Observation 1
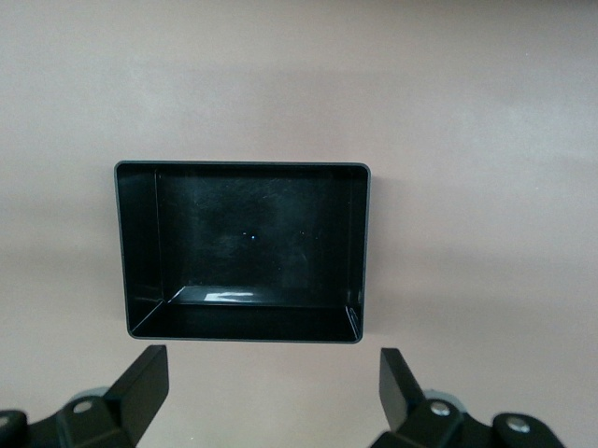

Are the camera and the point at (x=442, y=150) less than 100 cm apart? Yes.
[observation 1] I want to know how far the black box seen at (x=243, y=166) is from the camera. The camera's distance to the black box seen at (x=243, y=166) comes out to 50.5 cm.
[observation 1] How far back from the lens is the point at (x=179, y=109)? The depth of the point at (x=179, y=109) is 53.0 cm.
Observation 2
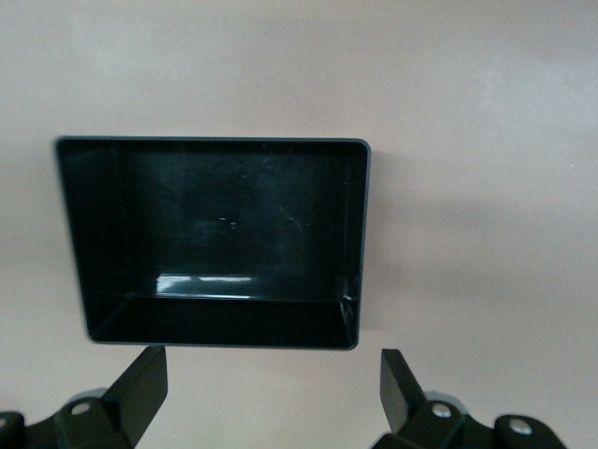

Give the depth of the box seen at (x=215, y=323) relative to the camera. The box seen at (x=215, y=323) appears at a camera distance of 46.3 cm.
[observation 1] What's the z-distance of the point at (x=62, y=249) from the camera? The camera is separated from the point at (x=62, y=249) by 57.1 cm.
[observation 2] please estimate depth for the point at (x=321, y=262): The camera sees the point at (x=321, y=262) at a depth of 49.6 cm.
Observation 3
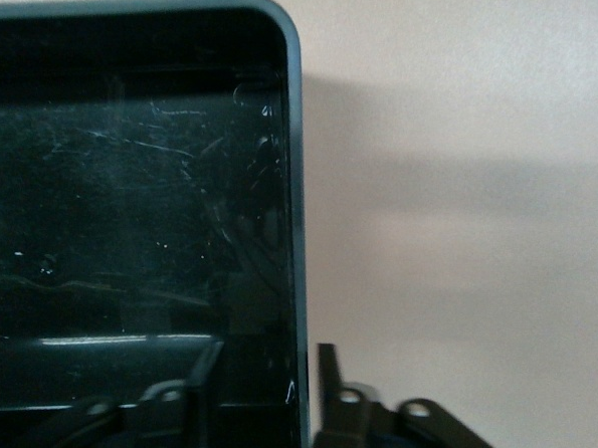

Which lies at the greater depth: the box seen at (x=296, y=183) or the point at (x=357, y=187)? Of the box seen at (x=296, y=183) and the point at (x=357, y=187), the more distant from the viewpoint is the point at (x=357, y=187).
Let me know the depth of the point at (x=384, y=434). From the viewpoint of this photo, the point at (x=384, y=434) is 10.6 cm away.
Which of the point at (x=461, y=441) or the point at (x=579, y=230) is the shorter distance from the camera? When the point at (x=461, y=441) and the point at (x=579, y=230) are compared by distance to the camera, the closer is the point at (x=461, y=441).
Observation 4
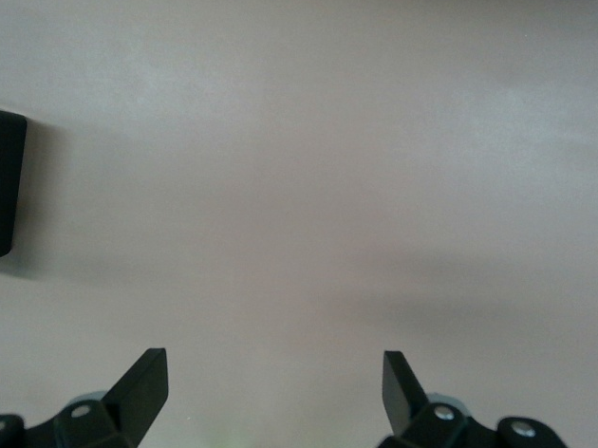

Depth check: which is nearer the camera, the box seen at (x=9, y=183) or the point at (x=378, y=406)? Of the box seen at (x=9, y=183) and the point at (x=378, y=406), the lower depth value goes to the box seen at (x=9, y=183).
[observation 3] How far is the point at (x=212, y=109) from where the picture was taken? From where the picture was taken, the point at (x=212, y=109) is about 19.9 cm away.
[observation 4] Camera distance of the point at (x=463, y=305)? The estimated depth of the point at (x=463, y=305) from the camera is 59.0 cm.
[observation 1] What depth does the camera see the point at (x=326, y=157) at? The estimated depth of the point at (x=326, y=157) from the camera is 53.6 cm.
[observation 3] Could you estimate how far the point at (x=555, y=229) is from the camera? From where the picture was taken, the point at (x=555, y=229) is about 22.2 cm away.
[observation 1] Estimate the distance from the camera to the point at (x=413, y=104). The distance from the camera to the point at (x=413, y=104) is 52.0 cm.
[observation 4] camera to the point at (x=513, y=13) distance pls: The point at (x=513, y=13) lies at roughly 51.4 cm from the camera.
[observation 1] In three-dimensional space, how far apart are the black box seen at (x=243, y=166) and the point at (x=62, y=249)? Measured in 3D, the distance from the black box seen at (x=243, y=166) to the point at (x=62, y=249) is 32.9 cm.
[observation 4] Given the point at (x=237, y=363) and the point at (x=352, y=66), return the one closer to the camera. From the camera's viewpoint, the closer of the point at (x=237, y=363) and the point at (x=352, y=66) is the point at (x=352, y=66).
